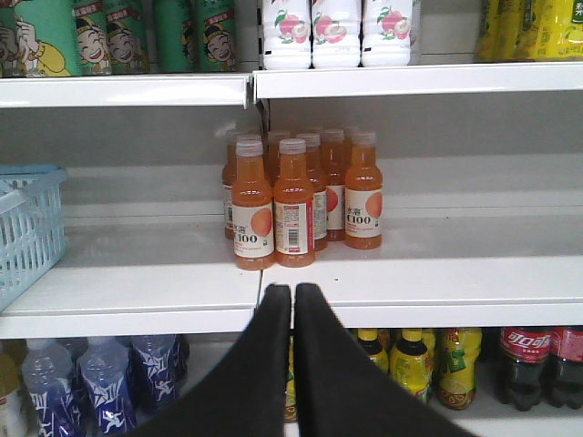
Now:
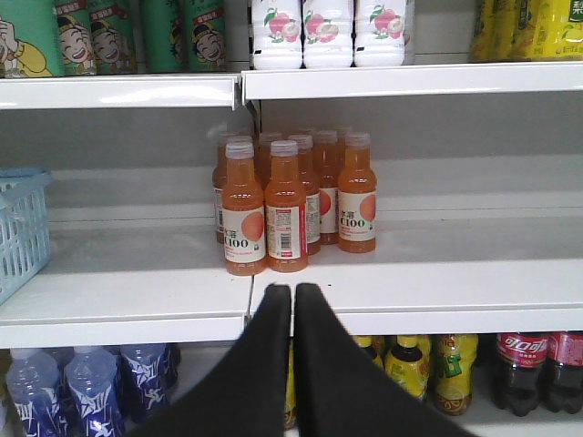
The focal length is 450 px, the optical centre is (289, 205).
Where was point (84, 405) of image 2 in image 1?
[97, 395]
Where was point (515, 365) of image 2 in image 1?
[518, 360]
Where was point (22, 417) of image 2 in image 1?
[37, 406]
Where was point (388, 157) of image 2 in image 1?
[394, 156]
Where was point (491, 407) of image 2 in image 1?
[494, 401]
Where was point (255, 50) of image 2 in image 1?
[265, 51]
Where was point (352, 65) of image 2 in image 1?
[360, 65]
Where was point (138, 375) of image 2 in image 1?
[149, 367]
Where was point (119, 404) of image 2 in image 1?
[131, 395]
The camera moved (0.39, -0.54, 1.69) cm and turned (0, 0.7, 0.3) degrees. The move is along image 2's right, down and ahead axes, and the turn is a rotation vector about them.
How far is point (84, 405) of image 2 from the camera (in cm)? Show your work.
Match in image 1: (97, 395)
Lens distortion: small
With the camera's turn undone = (97, 395) rotated by (0, -0.7, -0.3) degrees = (91, 397)
Parallax in y = 397 − 405 = -8 px, too small to triangulate
Depth by eye ≈ 68.5 cm
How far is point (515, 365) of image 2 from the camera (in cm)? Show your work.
Match in image 1: (518, 360)
Lens distortion: small
With the camera's turn undone = (518, 360) rotated by (0, -0.7, -0.3) degrees = (512, 358)
Parallax in y = 358 − 365 = -7 px, too small to triangulate
Depth by eye ≈ 75.9 cm
